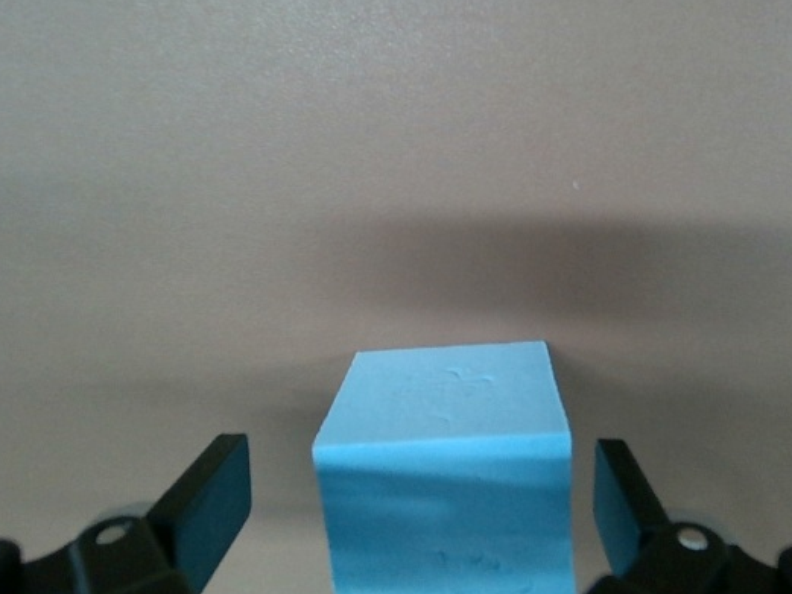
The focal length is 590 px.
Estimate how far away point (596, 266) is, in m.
0.187
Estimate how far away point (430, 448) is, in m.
0.130
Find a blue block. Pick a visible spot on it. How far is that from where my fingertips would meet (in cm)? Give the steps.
Where the fingertips would meet: at (427, 450), depth ≈ 16.4 cm
Blue block: at (443, 442), depth ≈ 13.0 cm
Forward = object depth - fingertip depth = 13.0 - 16.4 = -3.4 cm
Right of the fingertips ≈ 0.6 cm
Down from the fingertips ≈ -1.4 cm
Total distance = √(forward² + right² + down²) = √((-3.4)² + 0.6² + (-1.4)²) = 3.7 cm
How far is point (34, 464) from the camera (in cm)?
19.8
